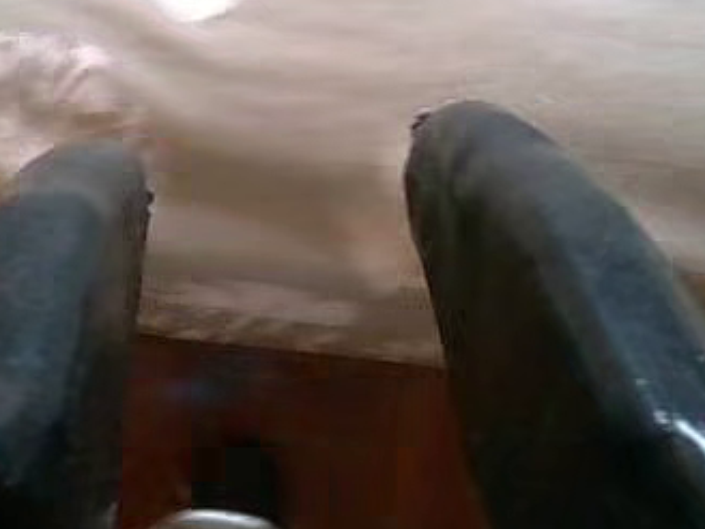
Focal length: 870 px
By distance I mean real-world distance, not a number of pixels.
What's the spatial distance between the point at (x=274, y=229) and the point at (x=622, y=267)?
A string stretched from the point at (x=274, y=229) to the point at (x=622, y=267) would measure 0.250 metres.
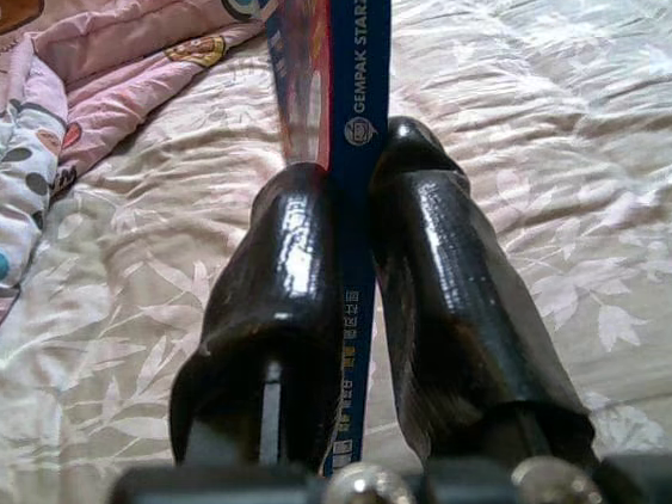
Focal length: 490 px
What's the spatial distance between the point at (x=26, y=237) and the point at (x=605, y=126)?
A string stretched from the point at (x=26, y=237) to the point at (x=605, y=126) would measure 0.509 metres.
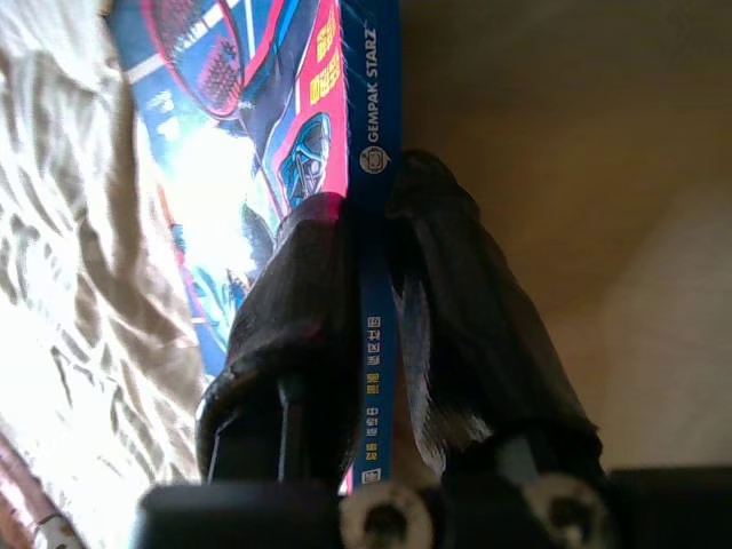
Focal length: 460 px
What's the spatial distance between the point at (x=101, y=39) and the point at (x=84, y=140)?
A string stretched from the point at (x=101, y=39) to the point at (x=84, y=140) would measure 0.046 metres.
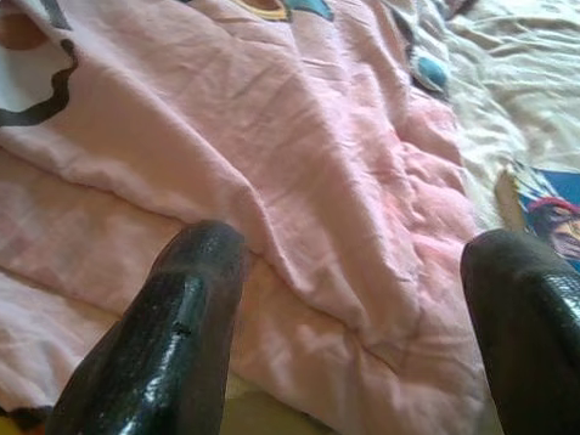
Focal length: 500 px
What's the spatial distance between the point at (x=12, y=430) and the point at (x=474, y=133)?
A string stretched from the point at (x=12, y=430) to the point at (x=474, y=133) would measure 0.355 metres.
